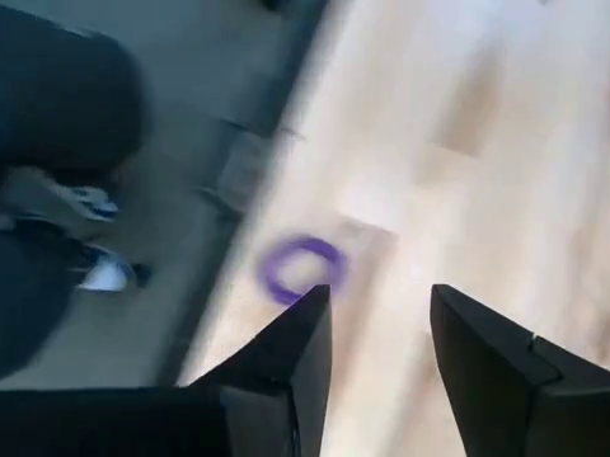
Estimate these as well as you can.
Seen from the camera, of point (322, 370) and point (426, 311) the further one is point (426, 311).
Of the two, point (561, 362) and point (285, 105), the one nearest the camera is point (561, 362).
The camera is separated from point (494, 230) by 26.3 centimeters.
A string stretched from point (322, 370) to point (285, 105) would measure 23.9 centimeters.
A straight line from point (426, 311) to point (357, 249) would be 6.0 centimeters long.
